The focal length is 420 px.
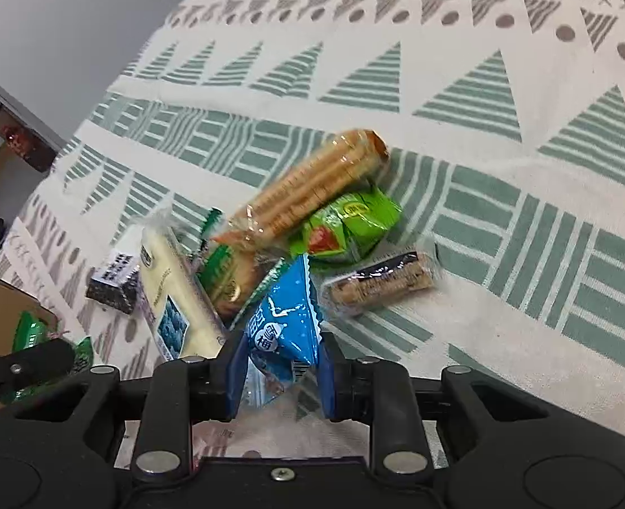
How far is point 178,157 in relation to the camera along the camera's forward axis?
35.9 cm

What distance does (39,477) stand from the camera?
0.147 ft

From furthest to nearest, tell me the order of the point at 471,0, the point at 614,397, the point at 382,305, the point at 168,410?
1. the point at 471,0
2. the point at 382,305
3. the point at 614,397
4. the point at 168,410

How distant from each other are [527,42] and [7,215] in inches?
82.43

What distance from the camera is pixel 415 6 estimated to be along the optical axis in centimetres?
29.9

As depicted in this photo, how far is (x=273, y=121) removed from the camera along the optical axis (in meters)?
0.305

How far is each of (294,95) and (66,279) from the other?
0.873 feet

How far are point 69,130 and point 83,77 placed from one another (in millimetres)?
196

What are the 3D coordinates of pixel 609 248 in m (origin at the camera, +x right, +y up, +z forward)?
(0.140, 0.001, 0.163)

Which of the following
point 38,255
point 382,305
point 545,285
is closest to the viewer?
point 545,285

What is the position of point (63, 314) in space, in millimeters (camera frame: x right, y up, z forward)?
(-225, -57, 333)

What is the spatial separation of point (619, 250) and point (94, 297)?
33.5 centimetres

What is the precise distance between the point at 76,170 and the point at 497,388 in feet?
1.663

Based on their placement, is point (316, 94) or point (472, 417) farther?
point (316, 94)

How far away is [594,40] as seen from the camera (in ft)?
0.670

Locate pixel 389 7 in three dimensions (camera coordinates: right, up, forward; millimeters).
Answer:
(70, 211, 314)

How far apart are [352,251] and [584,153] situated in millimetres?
136

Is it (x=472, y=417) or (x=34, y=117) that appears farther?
(x=34, y=117)

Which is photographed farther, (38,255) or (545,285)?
(38,255)

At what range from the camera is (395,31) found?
295mm

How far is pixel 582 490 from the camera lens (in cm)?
4.5

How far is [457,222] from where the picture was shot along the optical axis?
201 mm

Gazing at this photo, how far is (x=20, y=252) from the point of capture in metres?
0.433
